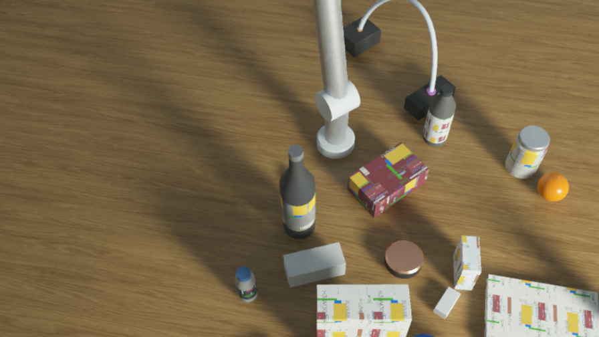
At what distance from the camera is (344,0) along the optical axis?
6.236 feet

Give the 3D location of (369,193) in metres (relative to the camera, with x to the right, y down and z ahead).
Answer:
(0.162, 0.058, 1.439)

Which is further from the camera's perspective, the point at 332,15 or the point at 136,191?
the point at 136,191

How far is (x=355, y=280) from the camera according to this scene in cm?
138.5

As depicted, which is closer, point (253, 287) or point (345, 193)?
point (253, 287)

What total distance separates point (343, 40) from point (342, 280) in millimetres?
527

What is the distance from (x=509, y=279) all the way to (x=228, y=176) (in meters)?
0.701

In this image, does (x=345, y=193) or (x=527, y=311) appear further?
(x=345, y=193)

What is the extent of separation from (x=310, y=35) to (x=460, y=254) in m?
0.820

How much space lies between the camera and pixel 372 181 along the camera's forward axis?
145.8cm

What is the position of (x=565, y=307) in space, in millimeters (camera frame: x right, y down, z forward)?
(563, 295, 1312)

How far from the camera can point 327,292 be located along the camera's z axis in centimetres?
114.2

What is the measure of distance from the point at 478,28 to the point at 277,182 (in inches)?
30.95

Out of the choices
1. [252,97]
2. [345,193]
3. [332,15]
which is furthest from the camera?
[252,97]

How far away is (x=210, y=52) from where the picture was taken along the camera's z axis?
179.0 cm

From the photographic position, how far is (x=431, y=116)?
150.4 cm

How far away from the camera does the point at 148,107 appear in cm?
168.1

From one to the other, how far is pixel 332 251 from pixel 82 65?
93.8cm

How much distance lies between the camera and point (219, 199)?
4.959 feet

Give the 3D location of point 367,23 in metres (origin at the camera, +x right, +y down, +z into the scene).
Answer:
(0.194, -0.413, 1.768)

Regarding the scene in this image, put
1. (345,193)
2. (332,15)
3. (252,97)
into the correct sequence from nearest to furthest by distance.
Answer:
(332,15) < (345,193) < (252,97)

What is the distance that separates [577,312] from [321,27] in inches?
31.68

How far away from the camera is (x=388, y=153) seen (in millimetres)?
1502
